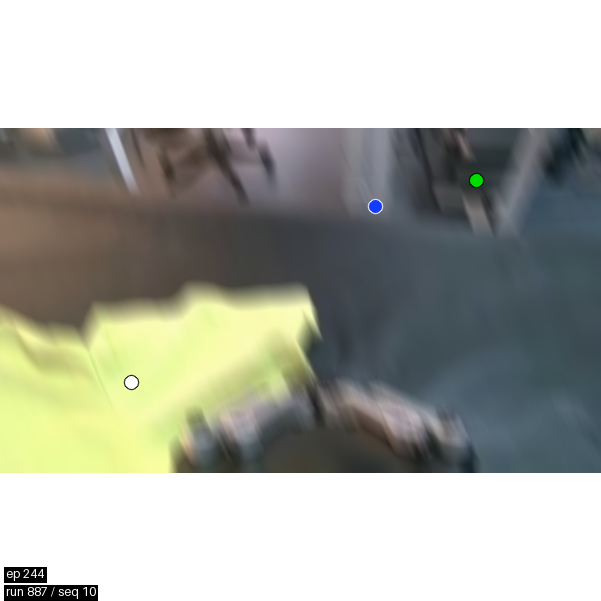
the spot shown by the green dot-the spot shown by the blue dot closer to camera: spot shown by the blue dot
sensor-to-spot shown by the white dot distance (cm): 23.8
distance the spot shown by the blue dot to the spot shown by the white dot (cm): 91.6
